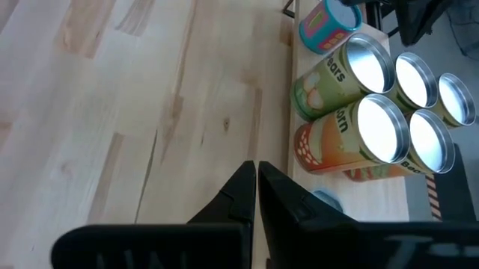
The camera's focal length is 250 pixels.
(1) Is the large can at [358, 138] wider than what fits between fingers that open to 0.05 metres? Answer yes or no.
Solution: Yes.
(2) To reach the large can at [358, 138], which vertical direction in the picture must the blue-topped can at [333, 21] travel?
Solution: Down.
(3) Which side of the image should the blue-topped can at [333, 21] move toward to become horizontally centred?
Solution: Left.
